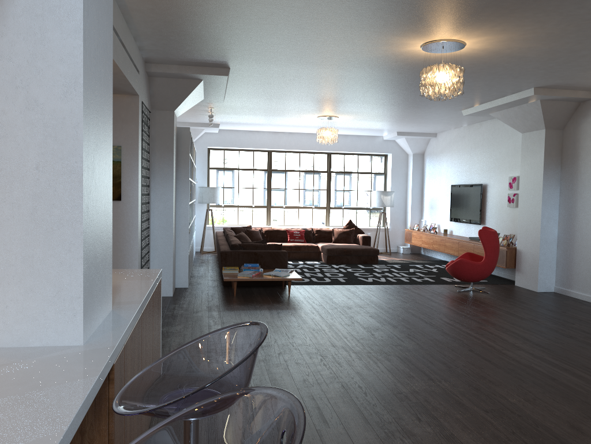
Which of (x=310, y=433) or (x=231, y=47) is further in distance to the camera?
(x=231, y=47)

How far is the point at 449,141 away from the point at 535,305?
5.53 metres

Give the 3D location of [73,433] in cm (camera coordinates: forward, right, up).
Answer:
(132, -57, -55)

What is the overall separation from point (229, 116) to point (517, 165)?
5555mm

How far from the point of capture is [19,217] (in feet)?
6.17

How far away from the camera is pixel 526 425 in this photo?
3.30 m

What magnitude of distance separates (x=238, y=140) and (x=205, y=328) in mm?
7760

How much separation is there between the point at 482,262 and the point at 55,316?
6.92 meters

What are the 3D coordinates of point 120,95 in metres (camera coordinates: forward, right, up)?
(5.63, -1.93, 1.39)

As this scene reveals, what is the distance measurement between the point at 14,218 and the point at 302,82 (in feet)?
18.6

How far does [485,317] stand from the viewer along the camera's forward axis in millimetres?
6247

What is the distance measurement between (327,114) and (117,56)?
5.92m

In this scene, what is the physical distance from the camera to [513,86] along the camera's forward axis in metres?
7.02

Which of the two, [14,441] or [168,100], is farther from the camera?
[168,100]

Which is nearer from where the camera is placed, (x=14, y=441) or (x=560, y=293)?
(x=14, y=441)

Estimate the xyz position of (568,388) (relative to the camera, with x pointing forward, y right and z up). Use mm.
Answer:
(3962, 2116, -1285)

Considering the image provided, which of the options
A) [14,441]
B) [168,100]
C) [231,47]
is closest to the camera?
[14,441]

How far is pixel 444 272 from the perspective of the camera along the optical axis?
32.7ft

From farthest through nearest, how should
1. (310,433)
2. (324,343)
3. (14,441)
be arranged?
(324,343)
(310,433)
(14,441)

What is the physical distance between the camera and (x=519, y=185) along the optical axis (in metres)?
8.55

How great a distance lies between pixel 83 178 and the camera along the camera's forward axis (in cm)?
191

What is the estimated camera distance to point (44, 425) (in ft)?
4.20

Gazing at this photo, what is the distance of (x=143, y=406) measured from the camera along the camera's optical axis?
156cm
